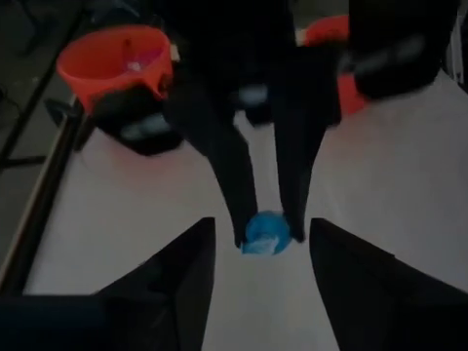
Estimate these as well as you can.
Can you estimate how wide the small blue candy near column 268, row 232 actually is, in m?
0.019 metres
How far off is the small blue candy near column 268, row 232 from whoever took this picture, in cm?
13.9 centimetres
